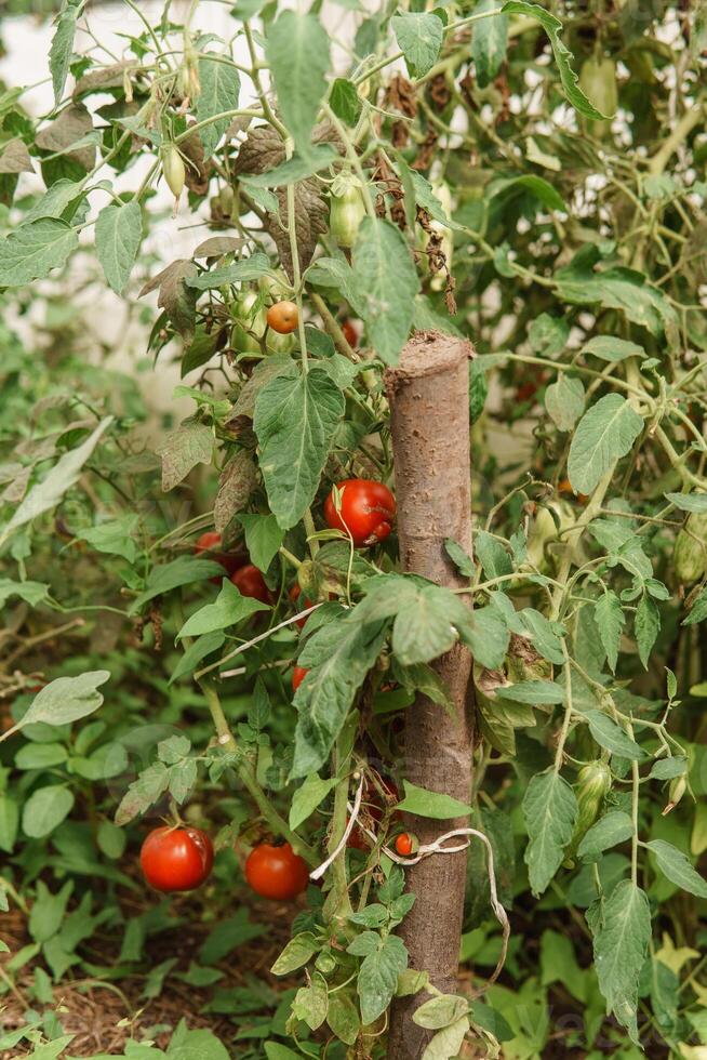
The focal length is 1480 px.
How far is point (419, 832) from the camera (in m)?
1.130
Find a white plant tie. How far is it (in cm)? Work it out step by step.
Location: (426, 853)
Edge pixels: (346, 804), (508, 923)
Apparent span = √((508 − 346)² + (923 − 804)²) = 201 px
True span ≈ 15.3 cm
Distance = focal length × true span / apparent span = 1480 × 15.3 / 201 = 112.7 cm
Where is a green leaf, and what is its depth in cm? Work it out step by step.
Location: (296, 439)
Edge pixels: (283, 528), (314, 368)
Apparent span = √((314 − 283)² + (528 − 368)²) = 163 px
True span ≈ 11.5 cm
Distance = focal length × true span / apparent span = 1480 × 11.5 / 163 = 104.4 cm
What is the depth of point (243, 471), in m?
1.147
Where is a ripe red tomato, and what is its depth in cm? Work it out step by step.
Location: (176, 858)
Edge pixels: (141, 863), (213, 852)
Apparent span = √((213 − 141)² + (863 − 852)²) = 73 px
True span ≈ 6.1 cm
Distance = focal length × true span / apparent span = 1480 × 6.1 / 73 = 123.7 cm
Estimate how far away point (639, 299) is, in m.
1.320
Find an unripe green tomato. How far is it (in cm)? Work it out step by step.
Location: (589, 798)
Edge pixels: (571, 857), (600, 762)
Apparent span = √((600 − 571)² + (857 − 762)²) = 99 px
True span ≈ 7.4 cm
Distance = focal length × true span / apparent span = 1480 × 7.4 / 99 = 110.6 cm
